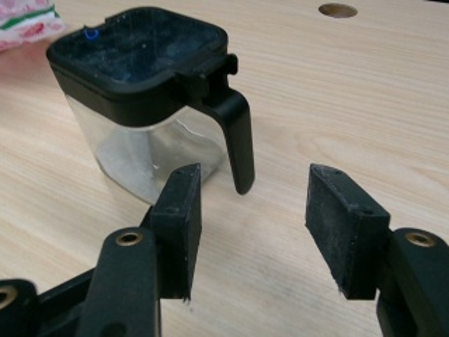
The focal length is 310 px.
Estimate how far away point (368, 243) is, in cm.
7.2
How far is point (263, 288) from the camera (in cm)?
15.5
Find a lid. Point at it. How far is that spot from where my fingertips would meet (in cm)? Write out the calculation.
Where the fingertips would meet: pixel (252, 186), depth ≈ 11.2 cm
Lid: pixel (132, 65), depth ≈ 13.5 cm
Forward = object depth - fingertip depth = 13.5 - 11.2 = 2.3 cm
Right of the fingertips ≈ -5.1 cm
Down from the fingertips ≈ -5.2 cm
Straight-line distance = √(forward² + right² + down²) = √(2.3² + (-5.1)² + (-5.2)²) = 7.6 cm
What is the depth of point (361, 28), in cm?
35.8
